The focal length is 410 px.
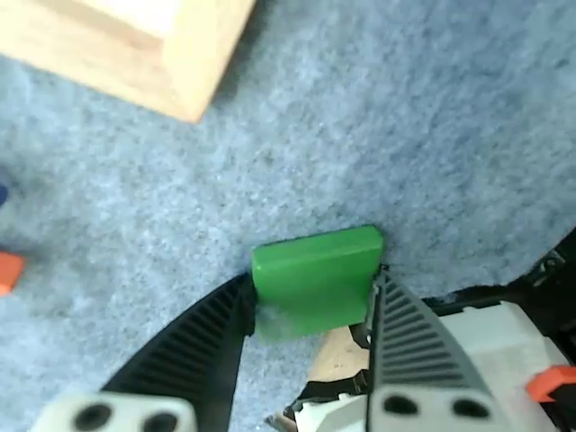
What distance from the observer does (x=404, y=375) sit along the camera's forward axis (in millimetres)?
82

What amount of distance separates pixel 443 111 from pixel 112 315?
0.10m

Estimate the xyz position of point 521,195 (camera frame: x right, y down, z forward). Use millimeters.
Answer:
(64, -6, 112)

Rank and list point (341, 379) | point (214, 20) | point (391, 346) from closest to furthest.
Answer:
point (214, 20), point (391, 346), point (341, 379)

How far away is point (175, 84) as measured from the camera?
0.229 ft

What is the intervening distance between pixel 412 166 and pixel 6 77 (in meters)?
0.09

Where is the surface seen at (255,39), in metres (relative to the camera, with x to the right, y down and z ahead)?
(-0.006, -0.033, 0.075)

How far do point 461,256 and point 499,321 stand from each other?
0.103 feet

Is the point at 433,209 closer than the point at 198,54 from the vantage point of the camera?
No

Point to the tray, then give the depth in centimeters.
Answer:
(172, 54), 6.7 centimeters

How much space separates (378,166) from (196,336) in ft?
0.19

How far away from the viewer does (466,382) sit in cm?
7.9

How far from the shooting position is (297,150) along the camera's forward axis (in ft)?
0.30

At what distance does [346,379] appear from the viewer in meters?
0.16

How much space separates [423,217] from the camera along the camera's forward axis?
111 mm

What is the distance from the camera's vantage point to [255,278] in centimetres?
10.6

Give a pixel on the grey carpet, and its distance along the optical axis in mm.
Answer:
(432,118), 92 mm

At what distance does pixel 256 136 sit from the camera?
0.287ft

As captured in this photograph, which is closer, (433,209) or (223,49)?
(223,49)
